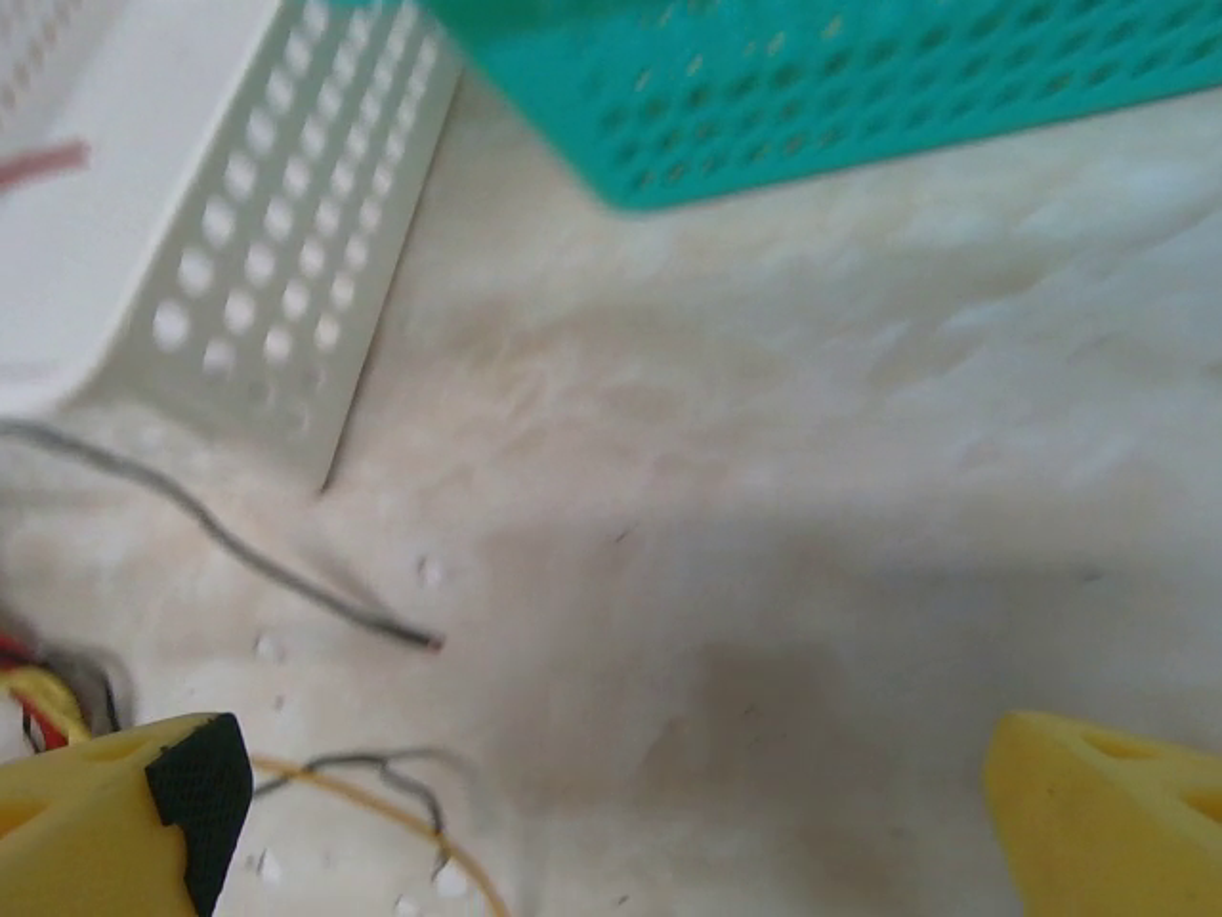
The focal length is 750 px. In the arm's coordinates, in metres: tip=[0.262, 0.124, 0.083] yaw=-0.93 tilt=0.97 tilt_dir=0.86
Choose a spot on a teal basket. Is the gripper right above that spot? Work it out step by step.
Teal basket: pixel (821, 98)
Where the gripper would land: (722, 795)
Error right in the image ≈ 0.043 m
Error up in the image ≈ 0.159 m
Image right, in the arm's axes = (cos(yaw), sin(yaw)) = (cos(-0.93), sin(-0.93)) = (0.598, -0.802)
Image up, in the arm's axes = (-sin(yaw), cos(yaw)) = (0.802, 0.598)
Move = error right × image right + error up × image up = 0.043 × (0.598, -0.802) + 0.159 × (0.802, 0.598) = (0.153, 0.061) m
Goal = tip + move = (0.262, 0.124) + (0.153, 0.061) = (0.415, 0.185) m
Length of the move = √(0.153² + 0.061²) = 0.165 m
Lined up (within 0.02 m)? 0.165 ≥ 0.02, so no
